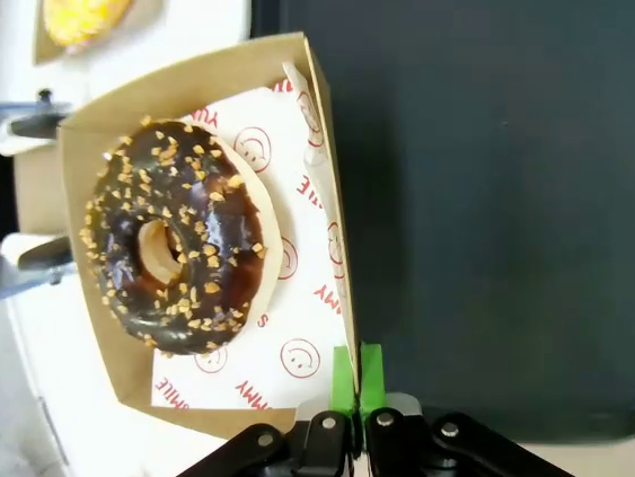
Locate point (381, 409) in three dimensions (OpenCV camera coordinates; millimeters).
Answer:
(17, 46, 103)

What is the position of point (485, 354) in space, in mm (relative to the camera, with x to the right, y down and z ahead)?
(90, 62, 200)

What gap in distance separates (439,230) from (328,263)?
0.269 feet

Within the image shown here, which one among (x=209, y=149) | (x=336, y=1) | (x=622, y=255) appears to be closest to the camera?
(x=209, y=149)

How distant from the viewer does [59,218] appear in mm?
307

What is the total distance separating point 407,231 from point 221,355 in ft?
0.359

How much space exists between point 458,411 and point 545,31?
21.0cm

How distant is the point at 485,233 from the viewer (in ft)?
0.626

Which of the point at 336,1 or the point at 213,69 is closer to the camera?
the point at 213,69

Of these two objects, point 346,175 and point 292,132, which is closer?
point 292,132

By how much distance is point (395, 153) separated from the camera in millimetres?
200

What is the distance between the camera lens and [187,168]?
4.88 inches

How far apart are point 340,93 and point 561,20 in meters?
0.122

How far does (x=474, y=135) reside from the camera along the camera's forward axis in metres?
0.184

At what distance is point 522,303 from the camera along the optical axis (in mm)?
189

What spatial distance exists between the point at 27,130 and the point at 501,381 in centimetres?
33.7

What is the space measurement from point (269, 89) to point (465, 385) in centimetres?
18.0

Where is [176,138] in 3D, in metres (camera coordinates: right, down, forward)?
(-0.046, -0.033, 0.127)

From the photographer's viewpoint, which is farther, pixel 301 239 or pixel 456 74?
pixel 456 74

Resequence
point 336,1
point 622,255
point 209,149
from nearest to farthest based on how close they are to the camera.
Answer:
point 209,149 < point 622,255 < point 336,1

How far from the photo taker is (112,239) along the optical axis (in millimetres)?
141

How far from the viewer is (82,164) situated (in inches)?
6.27

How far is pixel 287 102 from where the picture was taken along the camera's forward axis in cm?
13.4
